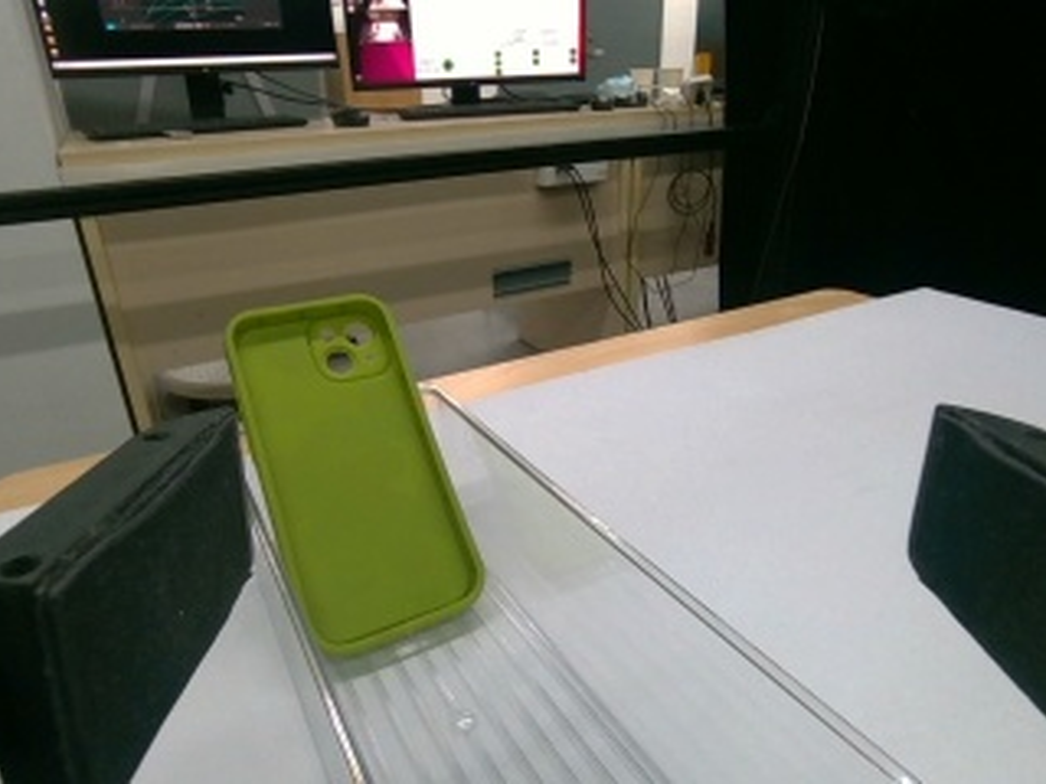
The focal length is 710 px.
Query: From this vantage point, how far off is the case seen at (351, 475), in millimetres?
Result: about 302 millimetres
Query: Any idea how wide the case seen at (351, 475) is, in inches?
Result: about 2.9 inches
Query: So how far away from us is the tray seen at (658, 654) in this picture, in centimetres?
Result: about 27.4 centimetres
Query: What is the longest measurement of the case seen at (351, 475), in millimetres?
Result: about 154 millimetres
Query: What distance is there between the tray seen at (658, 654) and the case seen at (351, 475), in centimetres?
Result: about 14.4 centimetres
